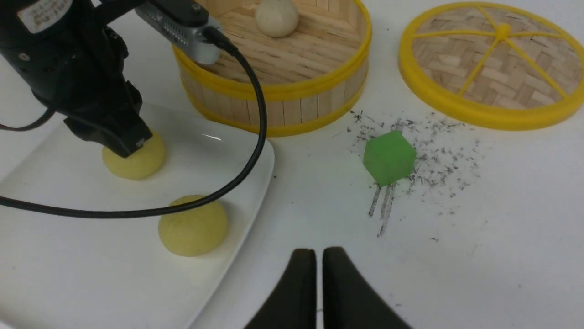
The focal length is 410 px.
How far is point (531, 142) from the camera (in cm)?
43.4
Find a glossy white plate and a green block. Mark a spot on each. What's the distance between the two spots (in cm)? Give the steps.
Glossy white plate: pixel (92, 275), depth: about 34.6 cm
Green block: pixel (390, 153), depth: about 38.2 cm
Offset in the image plane: about 27.6 cm
Depth offset = 38.2 - 34.6 = 3.6 cm
Straight-line distance = sqrt(offset in the image plane^2 + depth offset^2) = sqrt(27.6^2 + 3.6^2) = 27.8 cm
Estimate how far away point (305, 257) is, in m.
0.11
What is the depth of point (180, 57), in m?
0.42
